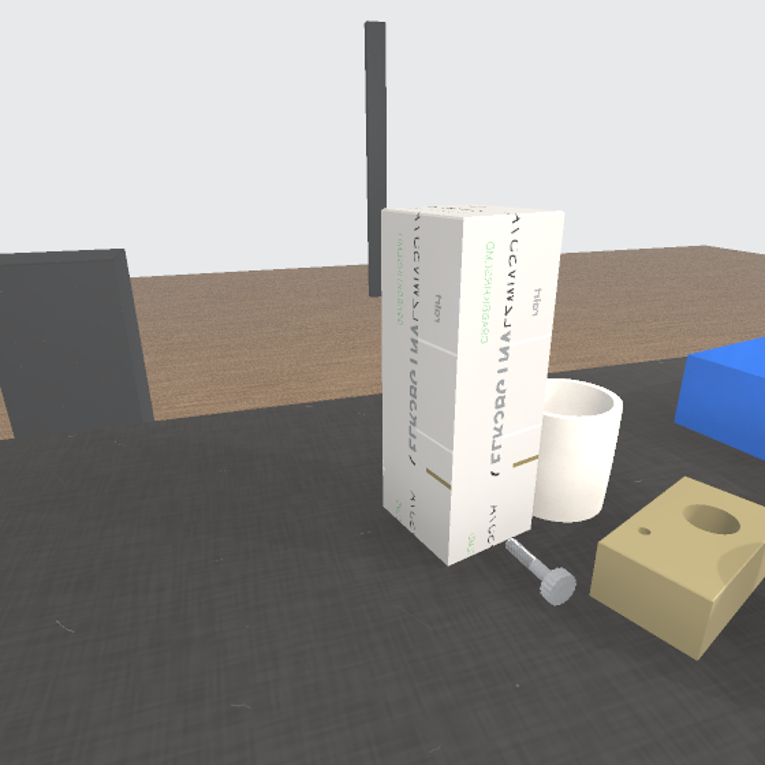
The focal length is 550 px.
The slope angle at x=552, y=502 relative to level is 87°.
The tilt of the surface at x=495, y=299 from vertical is 0°.
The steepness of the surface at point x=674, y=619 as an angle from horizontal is 90°.
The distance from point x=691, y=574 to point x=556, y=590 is 0.049 m.
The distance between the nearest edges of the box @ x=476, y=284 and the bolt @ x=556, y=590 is 0.008 m.
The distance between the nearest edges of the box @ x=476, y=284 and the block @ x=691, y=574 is 0.043 m.
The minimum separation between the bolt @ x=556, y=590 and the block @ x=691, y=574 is 0.007 m.
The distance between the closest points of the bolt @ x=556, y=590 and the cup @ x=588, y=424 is 0.034 m.
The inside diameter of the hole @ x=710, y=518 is 0.021 m.
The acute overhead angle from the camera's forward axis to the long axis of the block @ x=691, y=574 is 50°.
